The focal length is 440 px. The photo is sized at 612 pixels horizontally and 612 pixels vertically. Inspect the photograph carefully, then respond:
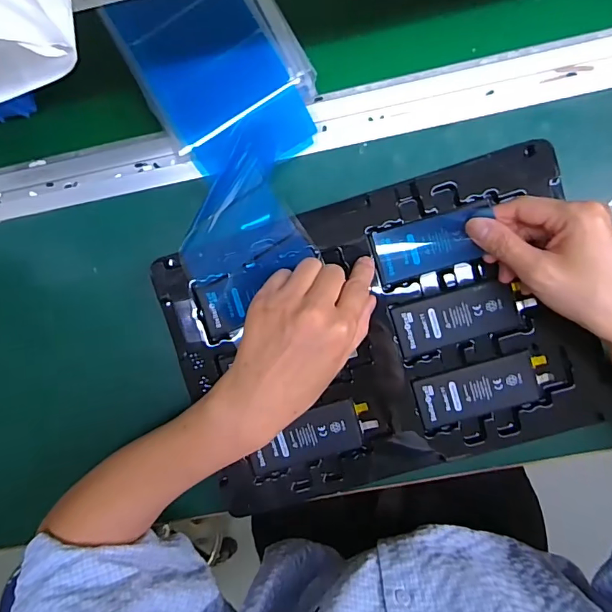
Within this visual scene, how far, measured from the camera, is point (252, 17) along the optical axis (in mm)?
328

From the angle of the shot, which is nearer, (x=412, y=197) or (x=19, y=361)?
(x=412, y=197)

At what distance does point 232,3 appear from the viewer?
32.7cm

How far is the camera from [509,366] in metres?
0.360

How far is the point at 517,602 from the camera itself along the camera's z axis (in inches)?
12.18

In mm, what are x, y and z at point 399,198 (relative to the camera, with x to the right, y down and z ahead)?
(75, -86, 354)

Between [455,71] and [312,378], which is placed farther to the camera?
[455,71]

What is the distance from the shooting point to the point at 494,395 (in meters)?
0.361

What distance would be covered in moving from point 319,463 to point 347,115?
29.7cm

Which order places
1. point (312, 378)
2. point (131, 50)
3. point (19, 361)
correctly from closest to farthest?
point (312, 378) < point (131, 50) < point (19, 361)

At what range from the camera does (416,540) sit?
0.365m

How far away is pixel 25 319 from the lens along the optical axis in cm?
60.6

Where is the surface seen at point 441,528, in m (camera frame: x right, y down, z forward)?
(0.118, 0.194, 0.386)

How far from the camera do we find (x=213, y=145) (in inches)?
13.55

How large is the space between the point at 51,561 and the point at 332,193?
35.1 cm

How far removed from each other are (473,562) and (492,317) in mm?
193

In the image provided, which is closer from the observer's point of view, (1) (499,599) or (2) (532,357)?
(1) (499,599)

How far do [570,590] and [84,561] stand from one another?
1.172 feet

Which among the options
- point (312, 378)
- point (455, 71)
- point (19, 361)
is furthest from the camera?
point (19, 361)

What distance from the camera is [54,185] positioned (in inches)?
15.49

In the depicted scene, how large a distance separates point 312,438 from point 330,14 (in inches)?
13.51

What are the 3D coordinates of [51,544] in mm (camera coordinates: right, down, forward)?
(-183, 171, 318)

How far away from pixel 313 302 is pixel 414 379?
128 millimetres
